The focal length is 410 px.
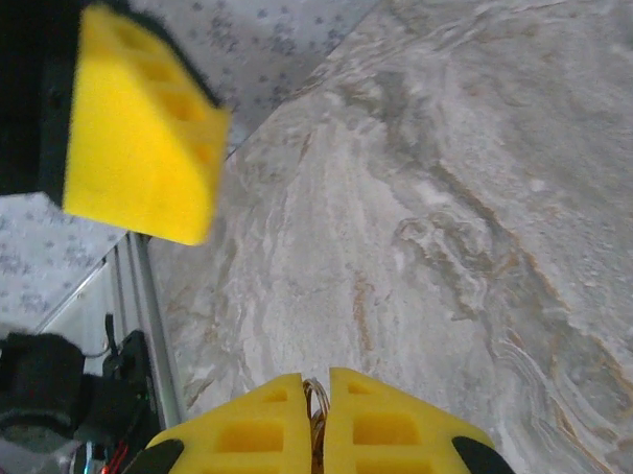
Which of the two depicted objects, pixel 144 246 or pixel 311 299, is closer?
pixel 311 299

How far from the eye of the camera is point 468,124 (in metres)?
0.360

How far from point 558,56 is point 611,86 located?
2.23 inches

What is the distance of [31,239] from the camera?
0.600 m

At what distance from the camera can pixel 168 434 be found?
66 mm

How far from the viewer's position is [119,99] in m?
0.100

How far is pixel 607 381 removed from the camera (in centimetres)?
22.3

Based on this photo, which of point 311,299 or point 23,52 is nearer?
point 23,52

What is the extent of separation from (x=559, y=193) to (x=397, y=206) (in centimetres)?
12.6

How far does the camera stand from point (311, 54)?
617 millimetres

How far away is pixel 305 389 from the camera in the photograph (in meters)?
0.083

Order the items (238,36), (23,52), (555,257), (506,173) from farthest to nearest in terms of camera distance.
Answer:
(238,36) > (506,173) > (555,257) > (23,52)

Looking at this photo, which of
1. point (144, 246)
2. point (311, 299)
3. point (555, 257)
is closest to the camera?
point (555, 257)

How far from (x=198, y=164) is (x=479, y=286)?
24.9 centimetres

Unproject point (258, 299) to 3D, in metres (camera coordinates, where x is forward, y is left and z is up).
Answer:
(0.411, 0.058, -0.063)

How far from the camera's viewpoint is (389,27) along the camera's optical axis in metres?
0.500

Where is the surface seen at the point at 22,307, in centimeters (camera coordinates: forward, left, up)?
(65.8, 48.3, -11.6)

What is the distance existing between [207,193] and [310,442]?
5.4cm

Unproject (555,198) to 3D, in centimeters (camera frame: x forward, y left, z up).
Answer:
(28.6, -16.8, 2.7)

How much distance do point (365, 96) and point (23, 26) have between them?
0.393m

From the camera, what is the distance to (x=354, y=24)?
616 millimetres

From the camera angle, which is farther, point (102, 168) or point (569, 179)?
point (569, 179)

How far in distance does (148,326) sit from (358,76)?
0.396 meters
